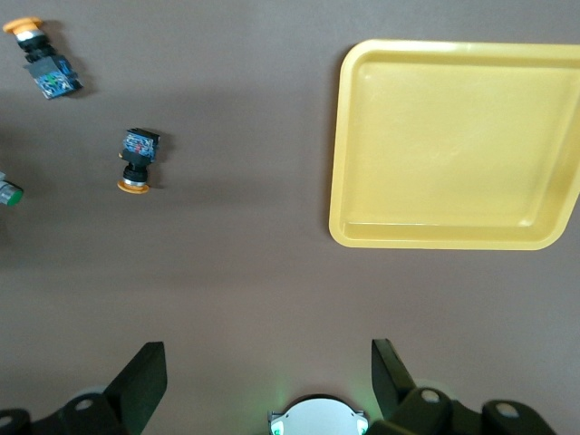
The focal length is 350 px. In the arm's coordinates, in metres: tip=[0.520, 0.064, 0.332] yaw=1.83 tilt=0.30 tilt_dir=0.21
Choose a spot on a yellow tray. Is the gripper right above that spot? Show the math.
Yellow tray: pixel (458, 147)
Where the gripper would land: (284, 162)
Error right in the picture ~ 0.231 m
Error up in the picture ~ 0.017 m
Picture right, in the arm's axes = (cos(yaw), sin(yaw)) = (cos(1.83), sin(1.83)) = (-0.256, 0.967)
Picture up, in the arm's axes = (-sin(yaw), cos(yaw)) = (-0.967, -0.256)
Move = error right * picture right + error up * picture up = 0.231 * (-0.256, 0.967) + 0.017 * (-0.967, -0.256) = (-0.076, 0.219) m
Goal = tip + move = (0.520, 0.064) + (-0.076, 0.219) = (0.444, 0.283) m
Distance to move = sqrt((-0.076)**2 + 0.219**2) = 0.232 m
Lined up (within 0.02 m)? 0.232 >= 0.02, so no
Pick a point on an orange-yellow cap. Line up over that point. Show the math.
Orange-yellow cap: pixel (27, 23)
Where the gripper would land: (284, 162)
Error right in the picture ~ -0.271 m
Error up in the picture ~ 0.165 m
Picture right, in the arm's axes = (cos(yaw), sin(yaw)) = (cos(1.83), sin(1.83)) = (-0.256, 0.967)
Picture up, in the arm's axes = (-sin(yaw), cos(yaw)) = (-0.967, -0.256)
Move = error right * picture right + error up * picture up = -0.271 * (-0.256, 0.967) + 0.165 * (-0.967, -0.256) = (-0.090, -0.304) m
Goal = tip + move = (0.520, 0.064) + (-0.090, -0.304) = (0.430, -0.240) m
Distance to move = sqrt((-0.090)**2 + (-0.304)**2) = 0.317 m
Already lined up (within 0.02 m)? 0.317 >= 0.02, so no
